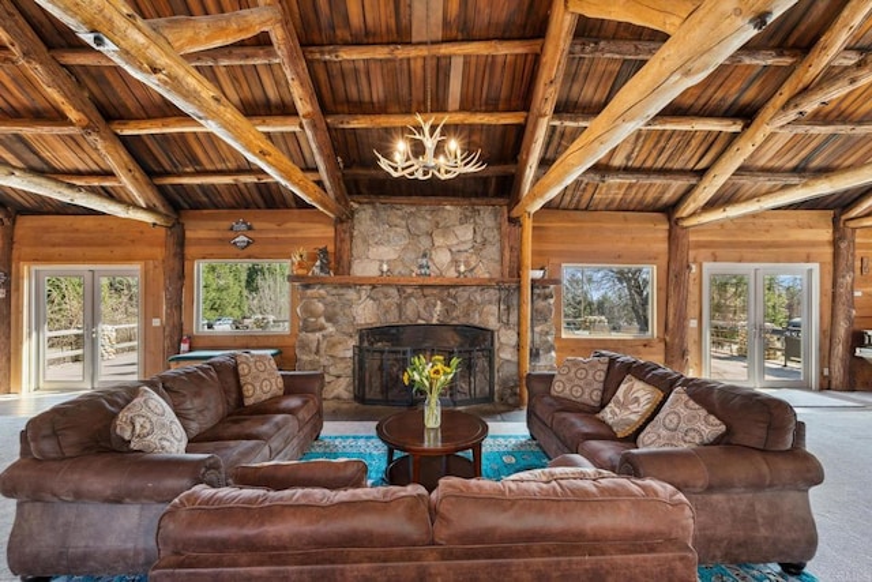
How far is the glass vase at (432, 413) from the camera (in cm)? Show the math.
Endpoints: (432, 395), (432, 428)
Actual size ≈ 24.8 cm
Size in the image = 428 - 395 = 33 px
Focal length ≈ 360 px
Depth = focal length × actual size / size in the image = 360 × 24.8 / 33 = 270.5 cm
